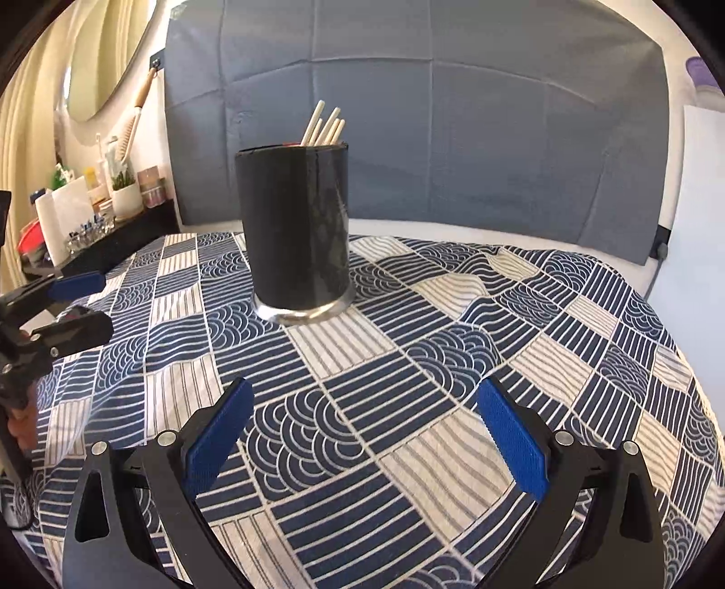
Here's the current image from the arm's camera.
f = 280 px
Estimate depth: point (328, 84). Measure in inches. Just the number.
14.5
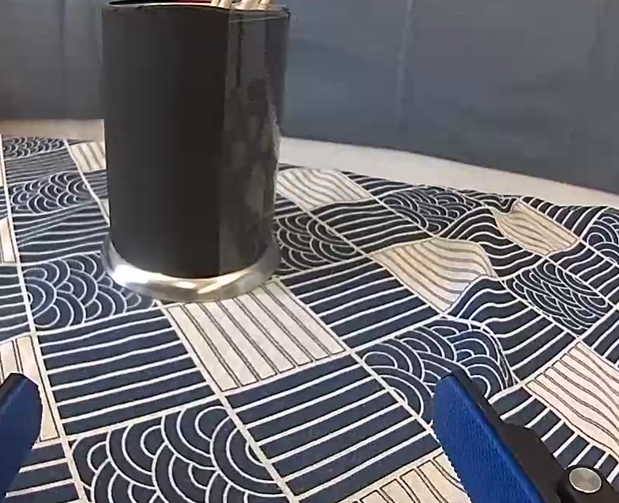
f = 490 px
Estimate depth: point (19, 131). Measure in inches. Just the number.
22.3
